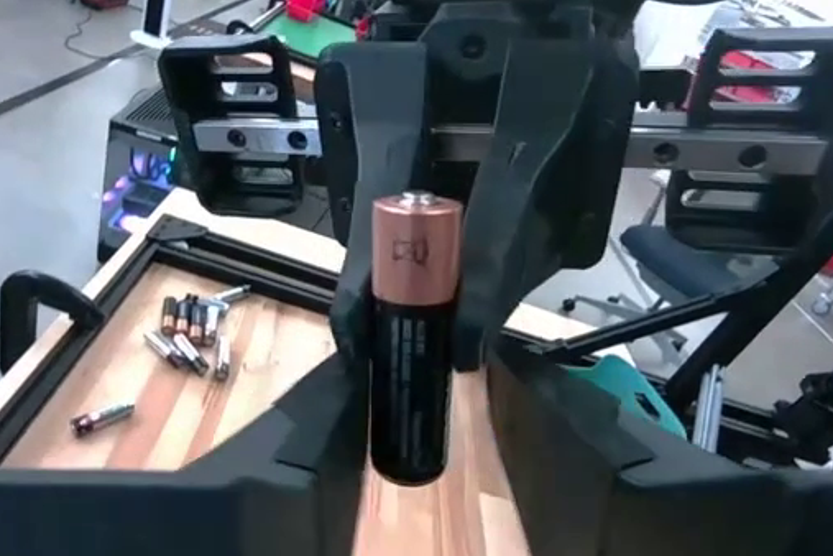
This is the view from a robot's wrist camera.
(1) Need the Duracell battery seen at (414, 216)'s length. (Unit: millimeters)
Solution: Somewhere around 51mm.
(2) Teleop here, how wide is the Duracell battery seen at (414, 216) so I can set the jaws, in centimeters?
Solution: Roughly 1.3cm.
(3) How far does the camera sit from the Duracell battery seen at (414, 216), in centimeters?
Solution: It's 7.9cm away.
